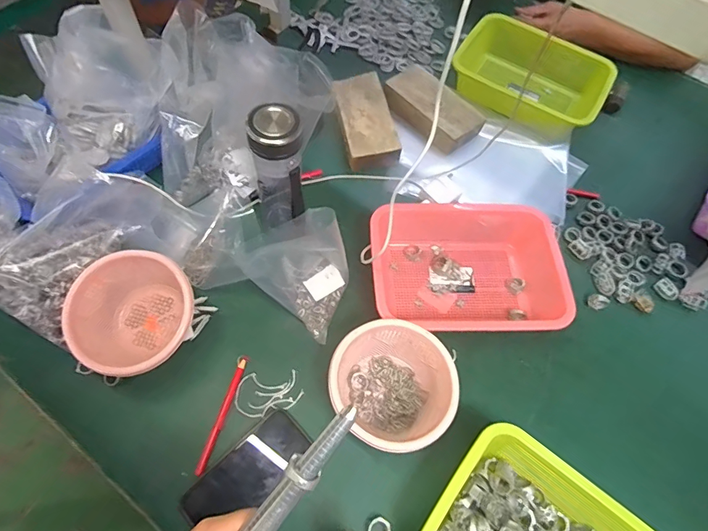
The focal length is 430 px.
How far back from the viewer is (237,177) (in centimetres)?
66.2

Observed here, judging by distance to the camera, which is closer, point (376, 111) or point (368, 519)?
point (368, 519)

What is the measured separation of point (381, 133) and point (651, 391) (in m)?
0.558

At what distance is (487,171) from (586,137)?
433 millimetres

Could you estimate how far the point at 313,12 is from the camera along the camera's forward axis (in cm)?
89.6

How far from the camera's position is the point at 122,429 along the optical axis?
0.530 meters

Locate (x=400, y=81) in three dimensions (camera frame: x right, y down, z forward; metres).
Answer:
(0.082, -0.328, 0.779)

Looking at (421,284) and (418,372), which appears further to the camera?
(421,284)

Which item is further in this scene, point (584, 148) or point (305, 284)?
point (584, 148)

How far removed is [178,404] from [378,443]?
26.2 centimetres

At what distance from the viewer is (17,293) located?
1.718 feet

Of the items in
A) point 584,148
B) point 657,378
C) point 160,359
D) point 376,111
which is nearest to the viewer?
point 160,359

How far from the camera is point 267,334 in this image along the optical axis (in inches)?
23.33

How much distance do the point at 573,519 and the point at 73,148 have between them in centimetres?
81.1

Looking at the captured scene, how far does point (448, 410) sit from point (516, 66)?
2.308 ft

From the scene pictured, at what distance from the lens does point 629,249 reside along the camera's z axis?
2.309 feet

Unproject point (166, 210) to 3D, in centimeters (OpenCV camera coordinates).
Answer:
(-27.0, -7.9, 60.9)

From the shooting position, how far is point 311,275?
0.618 metres

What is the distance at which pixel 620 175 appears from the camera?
3.299ft

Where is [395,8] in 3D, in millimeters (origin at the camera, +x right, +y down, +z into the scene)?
(86, -543, 920)

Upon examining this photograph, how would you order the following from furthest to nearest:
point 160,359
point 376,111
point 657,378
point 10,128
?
1. point 376,111
2. point 657,378
3. point 10,128
4. point 160,359

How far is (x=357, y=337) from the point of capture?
526 mm

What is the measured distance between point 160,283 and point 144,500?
0.884 feet
